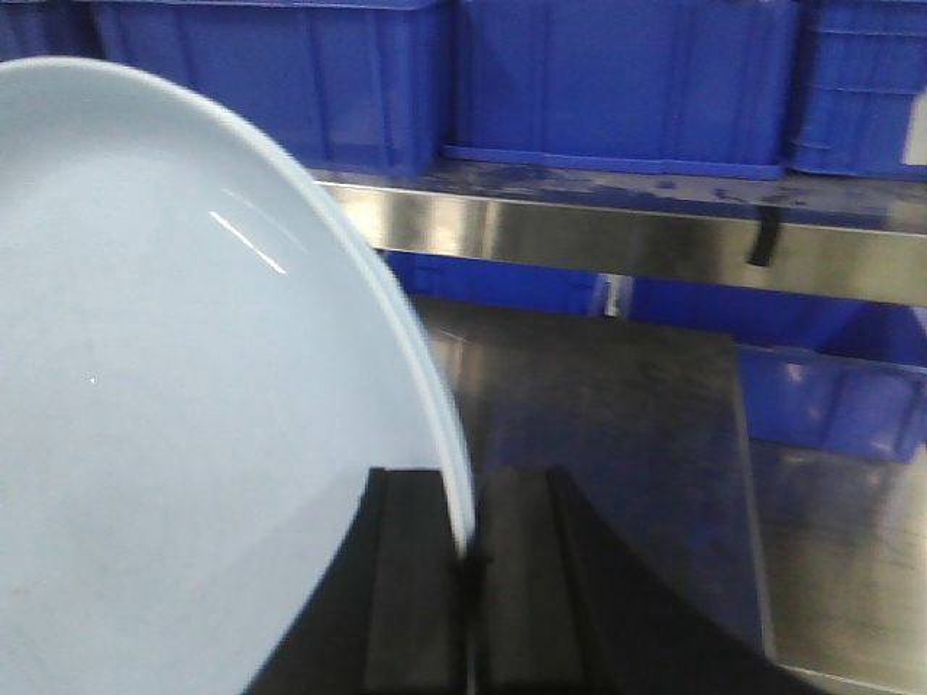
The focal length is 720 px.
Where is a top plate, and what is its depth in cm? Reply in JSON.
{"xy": [213, 355], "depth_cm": 15.5}
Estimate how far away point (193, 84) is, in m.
0.724
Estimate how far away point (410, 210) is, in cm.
64.5
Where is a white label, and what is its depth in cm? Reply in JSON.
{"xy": [916, 145], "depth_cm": 67.5}
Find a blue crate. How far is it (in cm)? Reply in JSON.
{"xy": [623, 86], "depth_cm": 71.8}
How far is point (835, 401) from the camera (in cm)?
106.7
